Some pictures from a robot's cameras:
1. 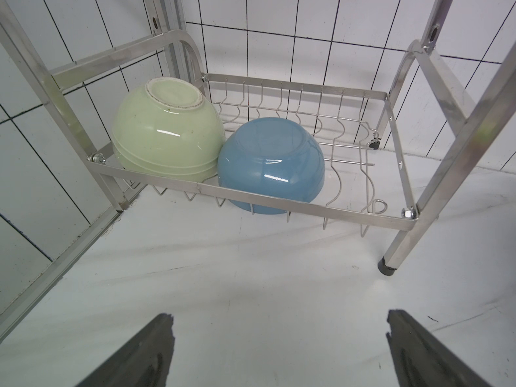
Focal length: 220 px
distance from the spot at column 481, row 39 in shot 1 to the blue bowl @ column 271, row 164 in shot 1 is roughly 32 cm
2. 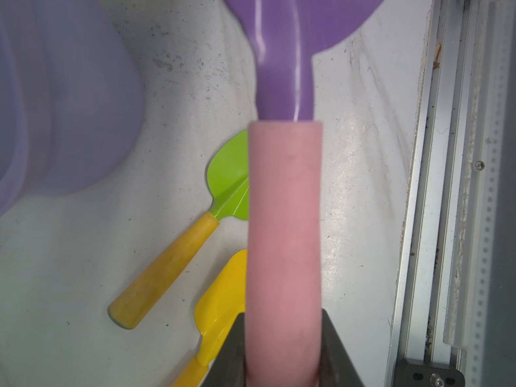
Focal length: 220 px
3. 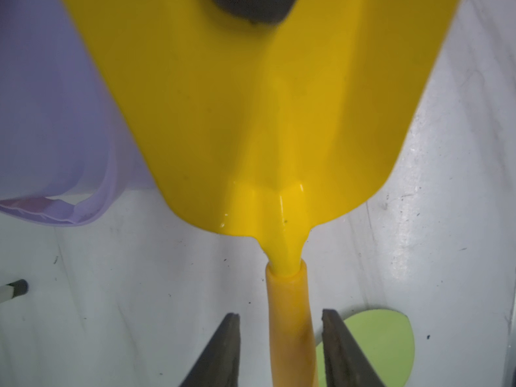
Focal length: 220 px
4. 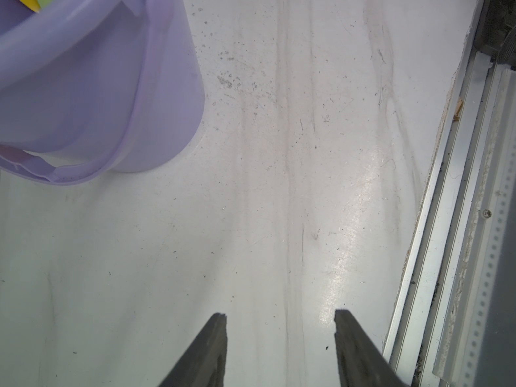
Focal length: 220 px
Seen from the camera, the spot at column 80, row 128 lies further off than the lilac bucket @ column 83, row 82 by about 2 cm.
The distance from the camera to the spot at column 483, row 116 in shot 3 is 17 cm.
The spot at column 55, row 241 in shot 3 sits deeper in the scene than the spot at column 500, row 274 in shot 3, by 7 cm.
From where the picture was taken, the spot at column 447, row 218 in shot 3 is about 18 cm away.
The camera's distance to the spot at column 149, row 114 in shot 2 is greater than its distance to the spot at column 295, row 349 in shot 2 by 15 cm.
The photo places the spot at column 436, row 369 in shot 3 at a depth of 18 cm.
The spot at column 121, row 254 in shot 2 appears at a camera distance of 20 cm.
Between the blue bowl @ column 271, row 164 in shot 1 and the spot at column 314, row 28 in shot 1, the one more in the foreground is the blue bowl @ column 271, row 164 in shot 1.
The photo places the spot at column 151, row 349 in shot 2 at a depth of 20 cm.
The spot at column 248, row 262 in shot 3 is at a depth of 21 cm.
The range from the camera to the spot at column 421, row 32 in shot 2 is 24 cm.
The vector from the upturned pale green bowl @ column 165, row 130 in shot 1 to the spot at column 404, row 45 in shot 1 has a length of 31 cm.
